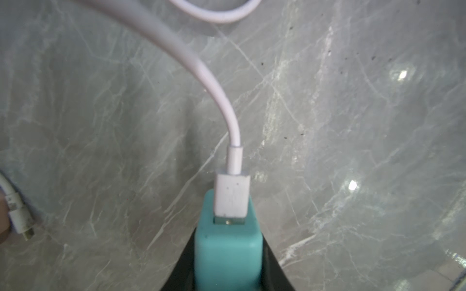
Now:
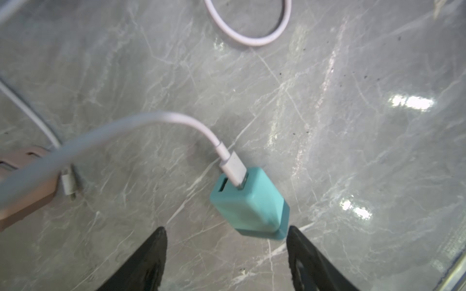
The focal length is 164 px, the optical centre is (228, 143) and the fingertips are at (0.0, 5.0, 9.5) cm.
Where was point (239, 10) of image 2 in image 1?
out of view
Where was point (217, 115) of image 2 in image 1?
[187, 123]
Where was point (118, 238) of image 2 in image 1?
[95, 269]
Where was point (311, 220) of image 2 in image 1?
[312, 232]
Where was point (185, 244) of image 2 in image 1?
[171, 269]
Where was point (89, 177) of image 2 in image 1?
[46, 209]
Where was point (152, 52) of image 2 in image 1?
[91, 50]
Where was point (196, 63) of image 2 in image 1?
[151, 60]
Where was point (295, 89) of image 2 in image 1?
[283, 82]
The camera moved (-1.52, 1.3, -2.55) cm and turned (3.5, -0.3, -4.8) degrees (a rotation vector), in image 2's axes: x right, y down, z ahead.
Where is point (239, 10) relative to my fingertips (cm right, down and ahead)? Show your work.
In image 1: out of view, so can't triangulate
Estimated depth ≈ 10.8 cm
Right of the camera ≈ 0.8 cm
Down from the camera ≈ -8.2 cm
Offset = (right, down, depth) - fingertips = (0.8, -8.2, 10.8) - (0.0, 5.0, 9.5) = (0.8, -13.2, 1.3) cm
Between the fingers? no
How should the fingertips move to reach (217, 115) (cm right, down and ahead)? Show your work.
In image 1: (187, 123)
Lens distortion: small
With the camera's turn undone = (187, 123) rotated by (-3.5, 0.3, 4.8) degrees = (190, 130)
Parallax in x = 190 - 217 = -27 px
Pixels from centre = 190 - 228 = -38 px
Depth = (focal length * move right - pixels from centre * move ahead) / parallax = (164 * (-1.52) - (-38) * (-2.55)) / (-27) = (-249.28 - 96.9) / (-27) = -346.18 / (-27) = 12.8 cm
Right of the camera ≈ -0.9 cm
Down from the camera ≈ -2.0 cm
Offset = (right, down, depth) - fingertips = (-0.9, -2.0, 12.8) - (0.0, 5.0, 9.5) = (-0.9, -7.0, 3.3) cm
Between the fingers? no
